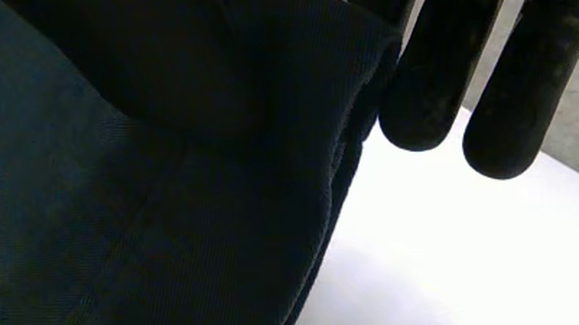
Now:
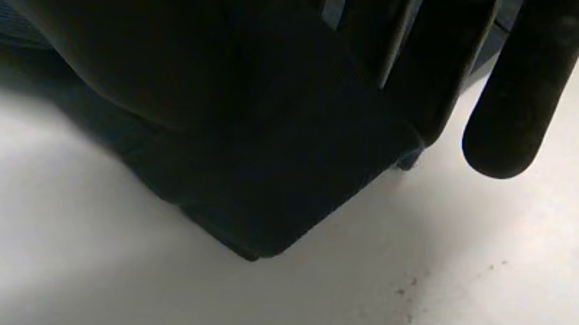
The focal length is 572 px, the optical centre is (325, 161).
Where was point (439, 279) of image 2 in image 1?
out of view
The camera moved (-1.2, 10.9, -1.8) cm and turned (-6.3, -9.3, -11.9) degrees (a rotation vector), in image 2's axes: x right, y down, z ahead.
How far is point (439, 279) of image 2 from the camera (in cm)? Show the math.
Match in image 1: out of view, so can't triangulate
Depth by eye ≈ 16.1 cm
